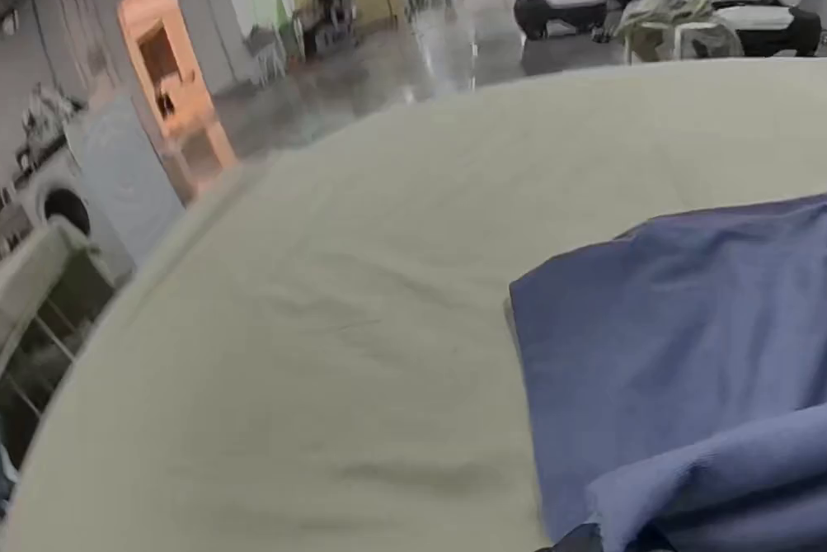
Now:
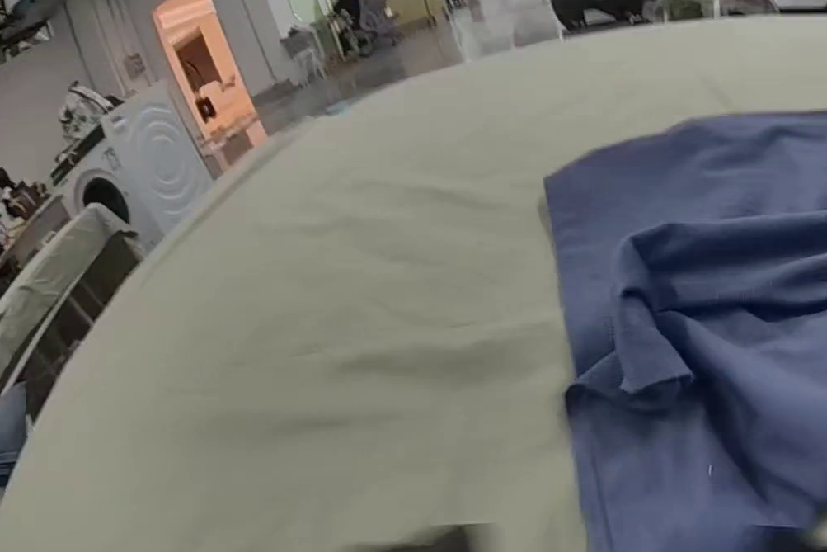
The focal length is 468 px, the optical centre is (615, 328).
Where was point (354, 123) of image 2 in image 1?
[318, 167]
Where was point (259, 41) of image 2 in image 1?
[221, 38]
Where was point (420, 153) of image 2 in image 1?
[387, 225]
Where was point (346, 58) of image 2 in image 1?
[308, 59]
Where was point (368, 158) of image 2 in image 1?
[337, 220]
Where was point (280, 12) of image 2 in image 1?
[243, 9]
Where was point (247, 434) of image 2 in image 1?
[262, 529]
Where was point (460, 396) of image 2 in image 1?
[450, 510]
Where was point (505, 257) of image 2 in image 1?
[476, 369]
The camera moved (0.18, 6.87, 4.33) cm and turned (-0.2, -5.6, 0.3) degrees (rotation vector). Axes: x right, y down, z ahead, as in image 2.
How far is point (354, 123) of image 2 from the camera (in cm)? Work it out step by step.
Match in image 1: (318, 167)
Lens distortion: too large to triangulate
Depth by eye ≈ 62.5 cm
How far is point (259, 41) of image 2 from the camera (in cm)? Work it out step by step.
Match in image 1: (221, 38)
Lens distortion: too large to triangulate
Depth by eye ≈ 430.9 cm
